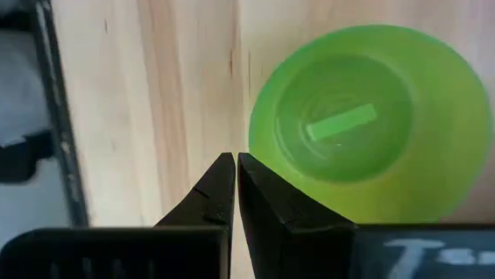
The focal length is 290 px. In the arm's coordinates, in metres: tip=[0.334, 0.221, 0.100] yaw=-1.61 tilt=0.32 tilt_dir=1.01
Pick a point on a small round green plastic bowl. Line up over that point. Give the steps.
Small round green plastic bowl: at (370, 149)
Where the gripper would land: (264, 120)
Error right in the picture ≈ 0.071 m
Error up in the picture ≈ -0.017 m
Picture right, in the arm's axes = (cos(yaw), sin(yaw)) = (cos(-1.61), sin(-1.61)) = (-0.039, -0.999)
Picture up, in the arm's axes = (-sin(yaw), cos(yaw)) = (0.999, -0.039)
Move = error right × picture right + error up × picture up = 0.071 × (-0.039, -0.999) + (-0.017) × (0.999, -0.039) = (-0.020, -0.070) m
Goal = tip + move = (0.334, 0.221) + (-0.020, -0.070) = (0.314, 0.151) m
Length of the move = √((-0.020)² + (-0.070)²) = 0.073 m
Already lined up (within 0.02 m)? 0.073 ≥ 0.02, so no
